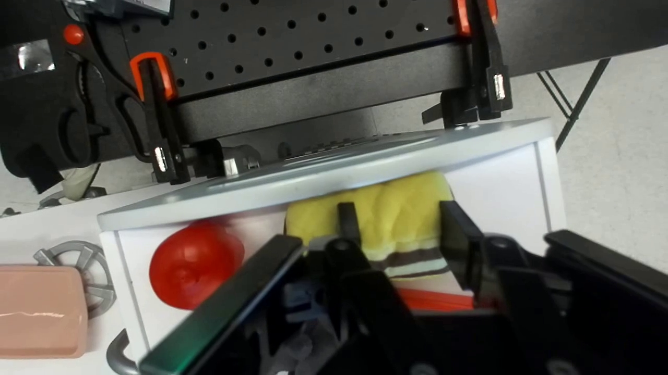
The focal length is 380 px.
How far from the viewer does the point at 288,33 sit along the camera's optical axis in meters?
0.320

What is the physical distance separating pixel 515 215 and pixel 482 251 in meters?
0.102

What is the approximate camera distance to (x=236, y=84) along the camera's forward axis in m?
0.325

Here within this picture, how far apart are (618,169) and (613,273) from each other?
3.808ft

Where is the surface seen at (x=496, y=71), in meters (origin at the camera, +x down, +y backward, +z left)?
(-0.089, -0.292, -0.124)

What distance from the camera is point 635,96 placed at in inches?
40.07

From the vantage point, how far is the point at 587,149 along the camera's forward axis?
1035 millimetres

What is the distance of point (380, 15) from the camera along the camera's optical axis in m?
0.320

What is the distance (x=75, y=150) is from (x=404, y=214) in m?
0.316

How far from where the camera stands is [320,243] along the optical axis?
5.34 inches

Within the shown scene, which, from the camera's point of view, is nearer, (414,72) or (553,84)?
(414,72)

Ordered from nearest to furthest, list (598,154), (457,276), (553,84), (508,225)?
(457,276), (508,225), (553,84), (598,154)

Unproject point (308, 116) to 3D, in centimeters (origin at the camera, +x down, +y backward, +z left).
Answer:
(-6.4, -34.2, 2.2)

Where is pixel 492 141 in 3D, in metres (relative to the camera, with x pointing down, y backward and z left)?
(-0.021, -0.174, -0.073)

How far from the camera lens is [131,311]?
22.4 cm

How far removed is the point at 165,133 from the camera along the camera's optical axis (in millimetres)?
309

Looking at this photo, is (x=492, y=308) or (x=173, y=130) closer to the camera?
(x=492, y=308)

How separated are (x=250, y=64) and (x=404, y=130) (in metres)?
0.709

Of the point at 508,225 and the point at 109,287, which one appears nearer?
the point at 508,225

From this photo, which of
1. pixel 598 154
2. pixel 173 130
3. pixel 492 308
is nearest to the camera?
pixel 492 308

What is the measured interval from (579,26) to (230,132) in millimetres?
317

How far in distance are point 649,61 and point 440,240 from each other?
1.205m

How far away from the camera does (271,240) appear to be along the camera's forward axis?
0.126 m
